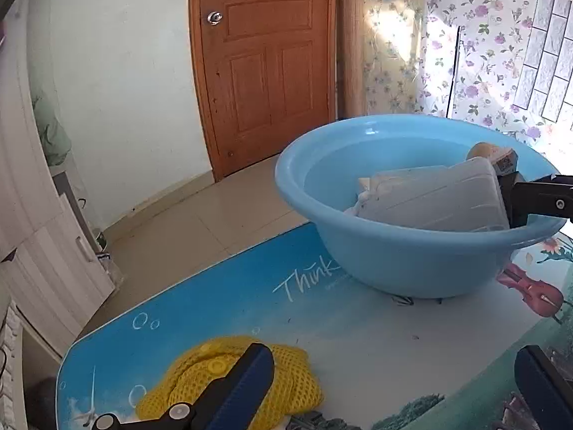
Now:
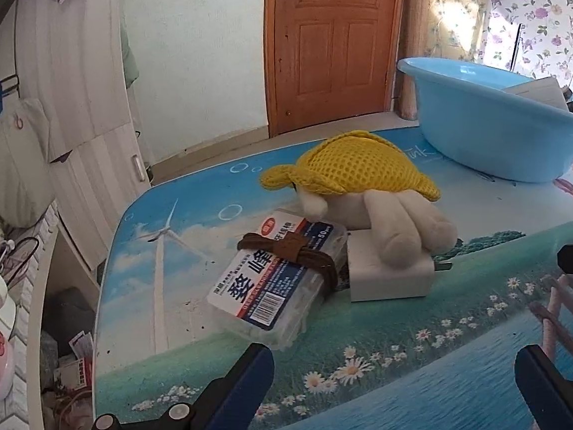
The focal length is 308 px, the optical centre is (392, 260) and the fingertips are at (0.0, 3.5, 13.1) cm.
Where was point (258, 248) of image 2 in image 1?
out of view
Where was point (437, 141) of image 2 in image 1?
[340, 261]
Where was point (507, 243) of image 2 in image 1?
[417, 420]
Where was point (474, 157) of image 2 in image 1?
[383, 284]
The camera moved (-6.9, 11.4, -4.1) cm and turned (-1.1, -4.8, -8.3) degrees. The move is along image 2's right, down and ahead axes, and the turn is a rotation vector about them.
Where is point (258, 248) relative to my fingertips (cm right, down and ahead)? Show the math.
Match in image 1: out of view, so can't triangulate
Depth ≈ 15.0 cm
Right of the camera ≈ -7.1 cm
Down from the camera ≈ -0.6 cm
Offset = (right, down, depth) - fingertips = (-7.1, -0.6, 15.0) - (0.0, 3.5, 13.1) = (-7.1, -4.1, 1.9) cm
Between the fingers? no
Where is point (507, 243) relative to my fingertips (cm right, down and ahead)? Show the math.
Match in image 1: (417, 420)
Lens distortion: too large to triangulate
Depth ≈ 22.0 cm
Right of the camera ≈ 8.6 cm
Down from the camera ≈ -1.2 cm
Offset = (right, down, depth) - fingertips = (8.6, -1.2, 22.0) - (0.0, 3.5, 13.1) = (8.6, -4.7, 8.9) cm
Between the fingers? no
